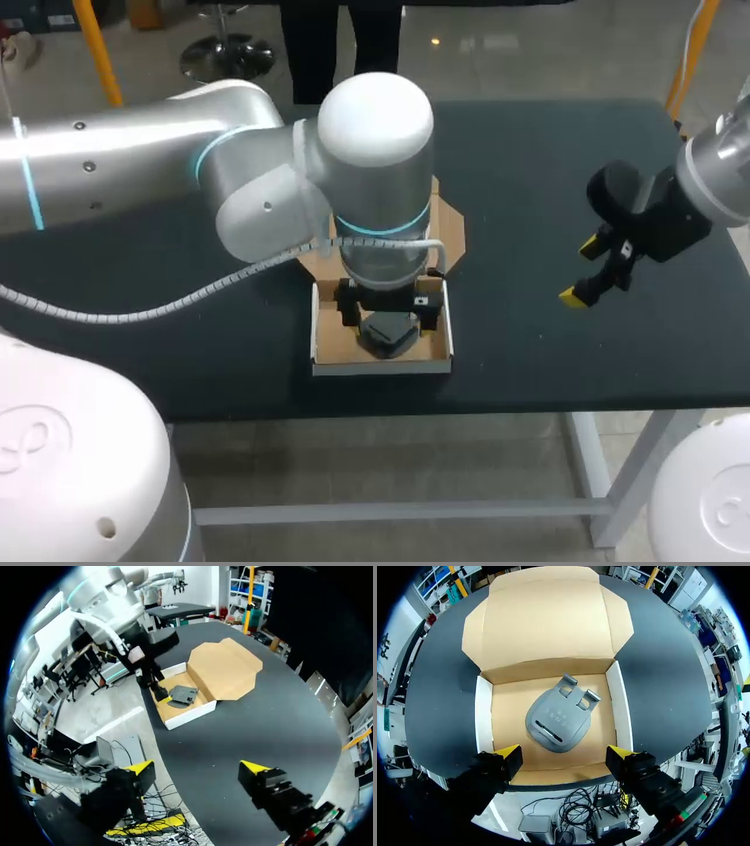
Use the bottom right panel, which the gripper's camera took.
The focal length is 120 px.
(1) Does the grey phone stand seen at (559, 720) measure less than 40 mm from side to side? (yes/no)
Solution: no
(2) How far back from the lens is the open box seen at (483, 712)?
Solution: 147 mm
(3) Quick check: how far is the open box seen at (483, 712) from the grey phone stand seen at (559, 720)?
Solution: 108 mm
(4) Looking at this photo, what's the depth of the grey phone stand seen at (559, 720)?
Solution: 149 mm
